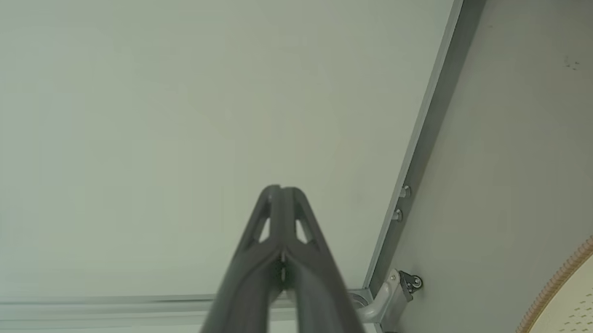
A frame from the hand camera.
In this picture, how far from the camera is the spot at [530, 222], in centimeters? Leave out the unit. 62.8
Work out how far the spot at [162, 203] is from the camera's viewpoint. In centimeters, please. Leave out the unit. 88.0
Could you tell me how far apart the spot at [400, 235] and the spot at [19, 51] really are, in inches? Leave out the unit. 41.1
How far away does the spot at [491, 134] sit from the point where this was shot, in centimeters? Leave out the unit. 72.1
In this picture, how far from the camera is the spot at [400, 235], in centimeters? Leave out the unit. 108.4
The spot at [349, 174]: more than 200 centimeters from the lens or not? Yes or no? No.
